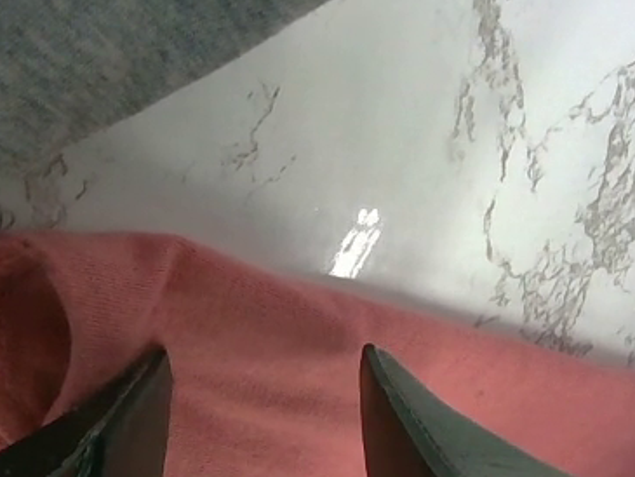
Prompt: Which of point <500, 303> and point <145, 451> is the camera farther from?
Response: point <500, 303>

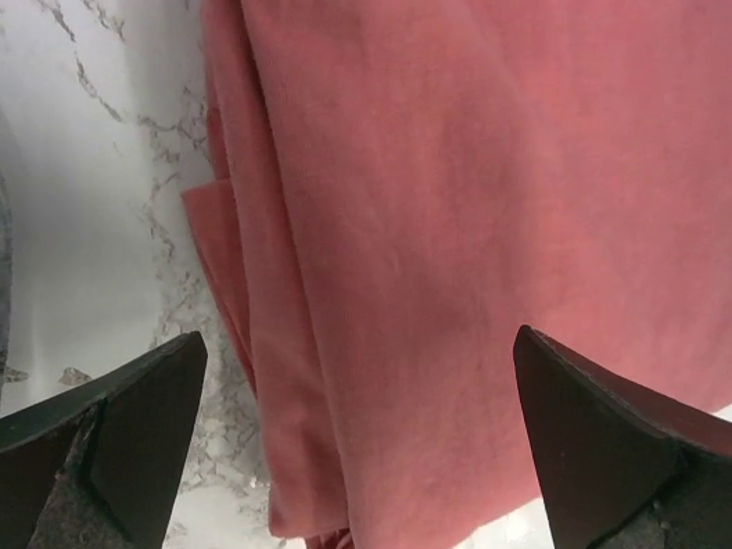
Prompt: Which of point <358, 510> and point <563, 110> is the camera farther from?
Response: point <563, 110>

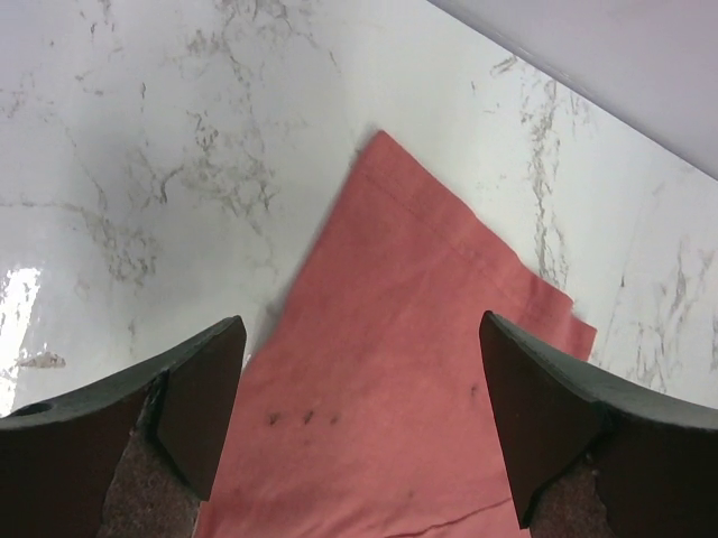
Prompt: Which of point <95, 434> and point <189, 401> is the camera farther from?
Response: point <189, 401>

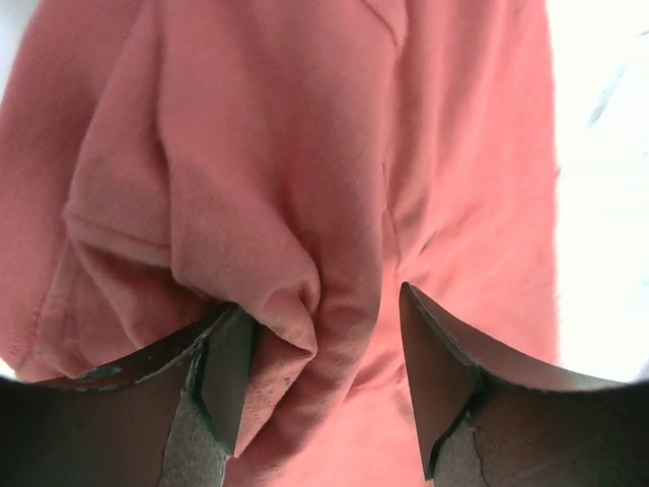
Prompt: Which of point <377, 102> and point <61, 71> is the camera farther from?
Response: point <377, 102>

